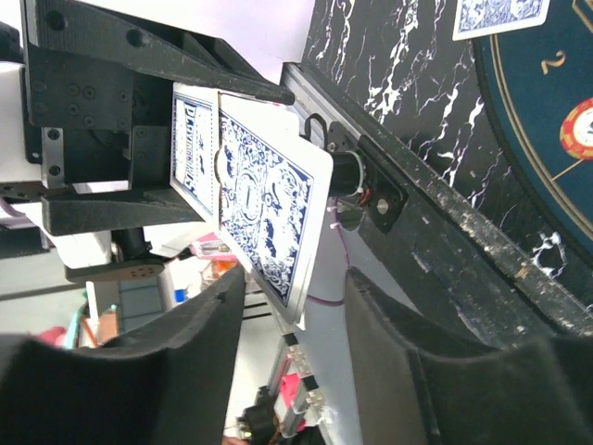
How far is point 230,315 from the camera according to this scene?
0.379ft

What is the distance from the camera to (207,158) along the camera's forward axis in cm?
17.5

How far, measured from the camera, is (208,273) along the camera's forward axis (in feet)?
2.68

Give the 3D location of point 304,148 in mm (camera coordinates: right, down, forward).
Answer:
(2, -25, 118)

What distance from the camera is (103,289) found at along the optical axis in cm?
93.7

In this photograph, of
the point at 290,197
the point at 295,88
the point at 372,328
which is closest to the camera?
the point at 372,328

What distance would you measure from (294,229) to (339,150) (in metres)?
0.46

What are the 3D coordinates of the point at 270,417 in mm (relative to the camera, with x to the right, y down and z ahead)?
(-71, 504, 951)

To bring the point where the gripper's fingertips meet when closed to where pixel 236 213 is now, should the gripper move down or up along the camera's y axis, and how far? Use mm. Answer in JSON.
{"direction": "up", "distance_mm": 25}

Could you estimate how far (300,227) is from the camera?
125 millimetres

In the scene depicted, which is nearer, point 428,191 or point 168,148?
point 168,148

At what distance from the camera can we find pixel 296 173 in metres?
0.12

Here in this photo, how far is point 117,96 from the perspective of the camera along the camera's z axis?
193 millimetres

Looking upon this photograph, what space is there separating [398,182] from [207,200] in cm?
33.4

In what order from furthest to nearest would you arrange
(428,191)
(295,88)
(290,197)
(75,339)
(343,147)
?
(75,339) > (295,88) > (343,147) > (428,191) > (290,197)

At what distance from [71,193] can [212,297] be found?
0.471ft

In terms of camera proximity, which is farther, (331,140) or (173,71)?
(331,140)

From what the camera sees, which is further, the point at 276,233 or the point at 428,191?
the point at 428,191

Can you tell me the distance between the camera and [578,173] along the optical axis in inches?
10.65

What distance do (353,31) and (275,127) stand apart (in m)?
0.45

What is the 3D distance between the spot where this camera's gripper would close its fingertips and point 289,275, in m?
0.02

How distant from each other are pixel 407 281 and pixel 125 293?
2.45 m

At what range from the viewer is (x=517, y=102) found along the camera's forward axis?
307 millimetres

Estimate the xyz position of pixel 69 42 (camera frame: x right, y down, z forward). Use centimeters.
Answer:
(-10.4, -8.4, 16.4)

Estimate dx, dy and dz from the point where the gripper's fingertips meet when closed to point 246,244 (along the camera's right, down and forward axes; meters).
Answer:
(-0.020, -0.012, 0.007)

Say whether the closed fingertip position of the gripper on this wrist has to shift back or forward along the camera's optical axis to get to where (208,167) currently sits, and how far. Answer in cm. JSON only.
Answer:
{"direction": "forward", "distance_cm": 2.6}

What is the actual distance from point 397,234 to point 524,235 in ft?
0.56
